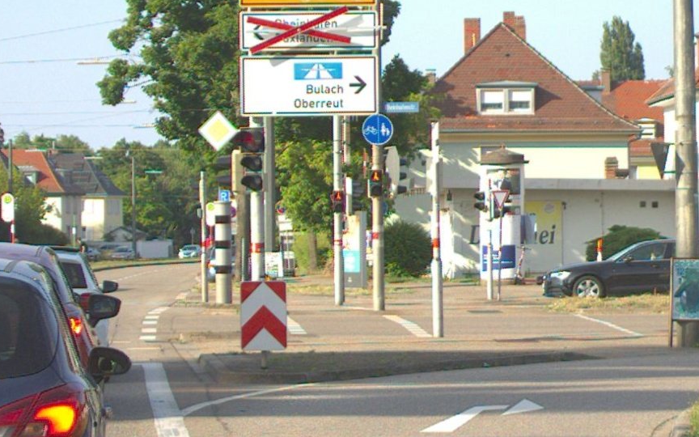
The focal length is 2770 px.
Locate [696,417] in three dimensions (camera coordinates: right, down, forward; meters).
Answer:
(3.11, 1.78, 24.75)

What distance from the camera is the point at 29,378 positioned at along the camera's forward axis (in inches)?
397

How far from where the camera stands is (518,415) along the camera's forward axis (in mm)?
25007

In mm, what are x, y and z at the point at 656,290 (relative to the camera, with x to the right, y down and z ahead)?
(6106, 1432, 54986)

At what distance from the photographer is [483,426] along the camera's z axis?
2332cm

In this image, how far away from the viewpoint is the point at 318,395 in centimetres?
2778

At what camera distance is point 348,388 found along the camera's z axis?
2875cm

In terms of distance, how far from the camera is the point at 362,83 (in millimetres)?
39589

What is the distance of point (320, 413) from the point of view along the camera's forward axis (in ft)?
81.7

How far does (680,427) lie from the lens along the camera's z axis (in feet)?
77.6

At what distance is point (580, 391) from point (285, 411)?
4.62 meters

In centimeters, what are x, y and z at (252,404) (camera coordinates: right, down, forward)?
(-92, 173, 2612)

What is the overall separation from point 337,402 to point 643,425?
3.85 meters

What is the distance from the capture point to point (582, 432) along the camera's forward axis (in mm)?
22852
